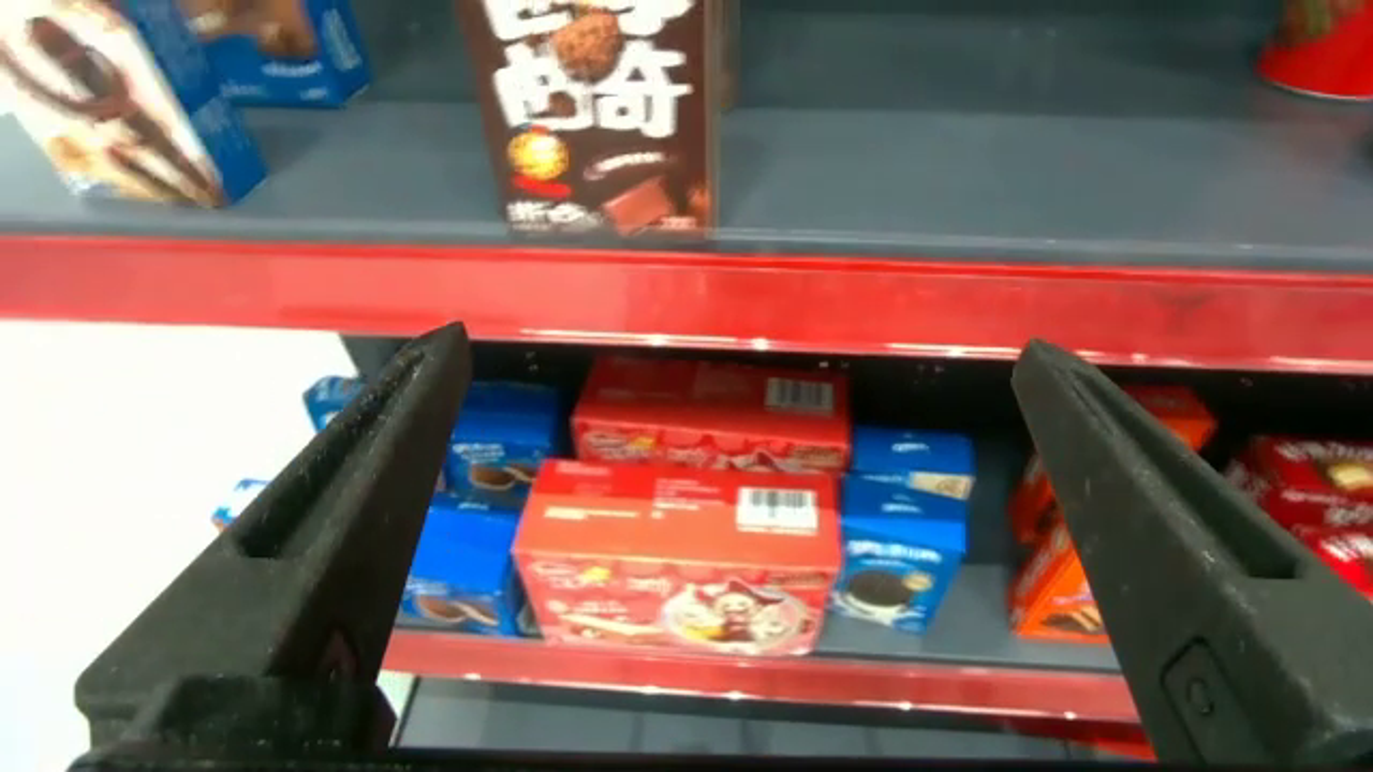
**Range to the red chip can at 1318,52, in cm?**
~38.0 cm

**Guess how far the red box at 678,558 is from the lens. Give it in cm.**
~49.3 cm

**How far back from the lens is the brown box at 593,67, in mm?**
~252 mm

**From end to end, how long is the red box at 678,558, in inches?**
~8.9 in

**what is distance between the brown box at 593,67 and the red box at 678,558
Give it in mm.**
~336 mm

